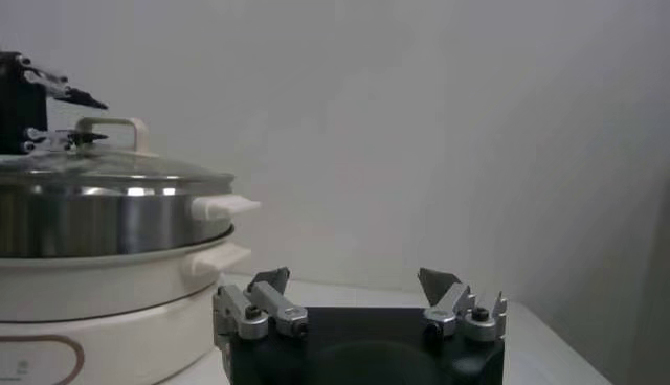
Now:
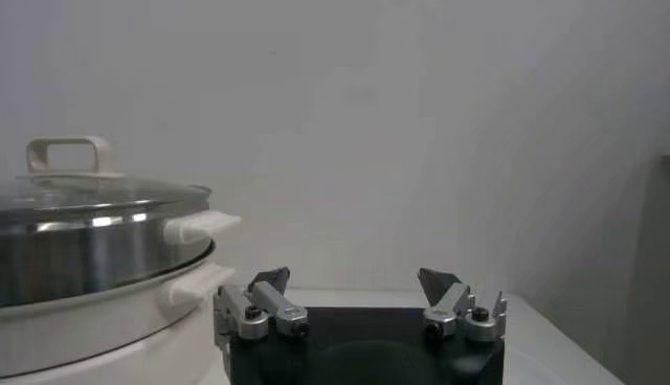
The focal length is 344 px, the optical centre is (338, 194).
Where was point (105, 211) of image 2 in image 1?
[140, 183]
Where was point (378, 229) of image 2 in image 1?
[389, 228]
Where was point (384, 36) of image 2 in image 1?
[408, 41]
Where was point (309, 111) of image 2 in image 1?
[330, 109]
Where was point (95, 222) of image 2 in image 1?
[131, 191]
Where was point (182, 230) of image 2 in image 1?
[208, 207]
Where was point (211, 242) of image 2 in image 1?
[231, 225]
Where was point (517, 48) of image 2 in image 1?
[538, 60]
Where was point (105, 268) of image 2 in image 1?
[136, 233]
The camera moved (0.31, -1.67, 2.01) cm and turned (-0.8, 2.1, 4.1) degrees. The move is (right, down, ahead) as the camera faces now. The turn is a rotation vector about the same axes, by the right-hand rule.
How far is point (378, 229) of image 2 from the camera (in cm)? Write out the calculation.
Same point in image 1: (389, 228)
Lens distortion: small
With the camera's turn undone = (389, 228) rotated by (0.8, -2.1, -4.1) degrees = (378, 220)
Shift in y = 220 − 229 = -9 px, too small to triangulate
Estimated depth ≈ 67.1 cm
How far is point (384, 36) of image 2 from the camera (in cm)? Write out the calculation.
Same point in image 1: (408, 41)
Lens distortion: small
With the camera's turn undone = (408, 41) rotated by (0.8, -2.1, -4.1) degrees = (384, 32)
Shift in y = 32 − 36 = -4 px, too small to triangulate
Estimated depth ≈ 62.9 cm
